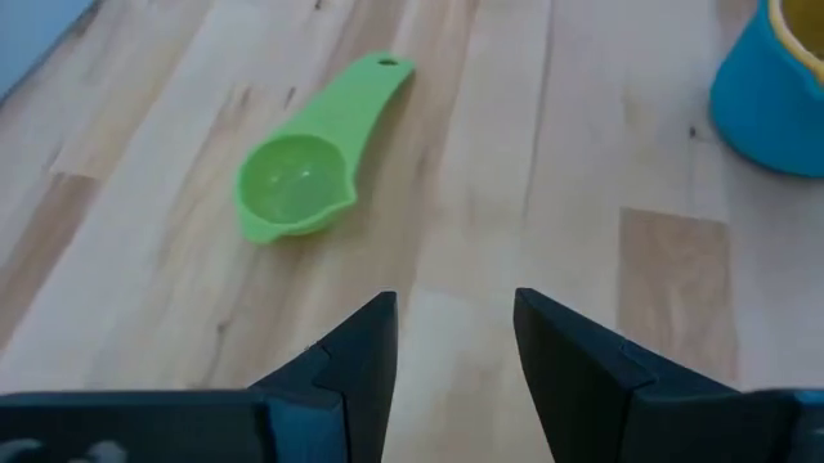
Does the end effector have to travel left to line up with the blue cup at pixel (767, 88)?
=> No
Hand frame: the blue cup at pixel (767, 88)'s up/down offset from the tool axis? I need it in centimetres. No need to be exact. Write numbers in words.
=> Five centimetres up
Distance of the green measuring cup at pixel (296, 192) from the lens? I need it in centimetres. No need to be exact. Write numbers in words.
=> Twenty centimetres
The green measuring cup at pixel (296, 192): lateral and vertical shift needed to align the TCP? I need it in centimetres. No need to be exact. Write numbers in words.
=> Seven centimetres to the left / one centimetre up
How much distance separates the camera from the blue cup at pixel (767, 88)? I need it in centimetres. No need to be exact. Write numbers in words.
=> Seventeen centimetres
